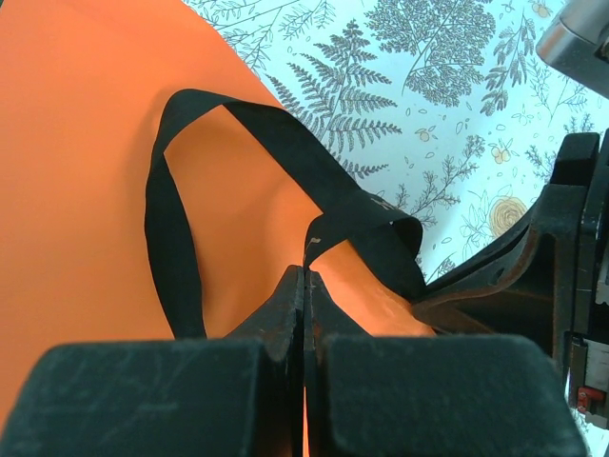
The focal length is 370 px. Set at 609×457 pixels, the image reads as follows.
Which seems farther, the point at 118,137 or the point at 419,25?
the point at 419,25

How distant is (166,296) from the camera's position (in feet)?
0.648

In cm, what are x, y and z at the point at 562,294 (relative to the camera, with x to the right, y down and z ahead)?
(8.5, 2.1, 12.0)

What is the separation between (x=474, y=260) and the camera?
18.6 centimetres

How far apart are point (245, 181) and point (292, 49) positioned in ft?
0.352

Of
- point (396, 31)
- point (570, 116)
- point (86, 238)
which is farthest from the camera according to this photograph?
point (570, 116)

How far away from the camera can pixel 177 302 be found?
19.8 cm

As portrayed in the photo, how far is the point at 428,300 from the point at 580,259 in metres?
0.095

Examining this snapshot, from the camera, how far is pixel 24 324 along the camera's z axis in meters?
0.183

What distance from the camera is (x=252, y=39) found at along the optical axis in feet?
0.815

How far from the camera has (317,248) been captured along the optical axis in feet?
0.548

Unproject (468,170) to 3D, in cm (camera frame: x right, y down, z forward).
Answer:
(12.6, -4.4, 27.8)

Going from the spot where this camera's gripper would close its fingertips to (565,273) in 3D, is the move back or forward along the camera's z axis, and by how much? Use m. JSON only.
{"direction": "back", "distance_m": 0.034}

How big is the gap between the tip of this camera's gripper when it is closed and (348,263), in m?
0.070

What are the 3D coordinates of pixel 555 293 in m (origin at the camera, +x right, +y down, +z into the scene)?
(0.084, 0.021, 0.123)

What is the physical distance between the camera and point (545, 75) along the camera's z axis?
310 mm

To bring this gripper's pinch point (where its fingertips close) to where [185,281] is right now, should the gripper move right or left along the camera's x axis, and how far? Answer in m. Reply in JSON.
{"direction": "left", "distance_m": 0.063}

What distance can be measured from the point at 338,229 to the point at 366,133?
11.3cm

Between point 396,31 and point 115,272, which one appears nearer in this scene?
point 115,272

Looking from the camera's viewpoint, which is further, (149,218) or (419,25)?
(419,25)

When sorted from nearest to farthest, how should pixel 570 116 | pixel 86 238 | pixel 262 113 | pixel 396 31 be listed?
pixel 86 238
pixel 262 113
pixel 396 31
pixel 570 116

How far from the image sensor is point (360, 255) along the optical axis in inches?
8.52

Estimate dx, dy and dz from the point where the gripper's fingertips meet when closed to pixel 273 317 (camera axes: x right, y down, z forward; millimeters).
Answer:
(-8, 3, -56)

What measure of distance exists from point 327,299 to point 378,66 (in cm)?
21.9

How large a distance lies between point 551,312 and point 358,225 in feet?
0.279

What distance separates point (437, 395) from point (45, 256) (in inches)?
8.37

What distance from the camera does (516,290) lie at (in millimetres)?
145
